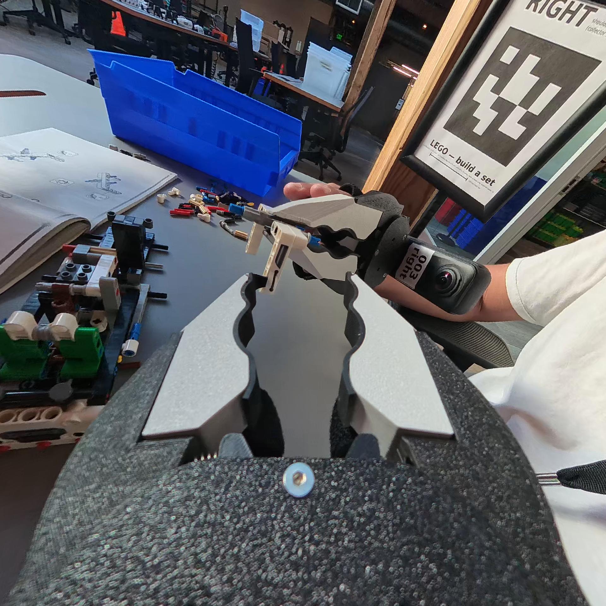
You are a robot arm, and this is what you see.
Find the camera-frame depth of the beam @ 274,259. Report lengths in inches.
5.4
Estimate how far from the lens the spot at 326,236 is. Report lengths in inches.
8.6
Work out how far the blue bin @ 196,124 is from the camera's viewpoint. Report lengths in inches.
15.2
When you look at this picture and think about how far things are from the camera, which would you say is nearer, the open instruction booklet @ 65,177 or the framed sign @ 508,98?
open instruction booklet
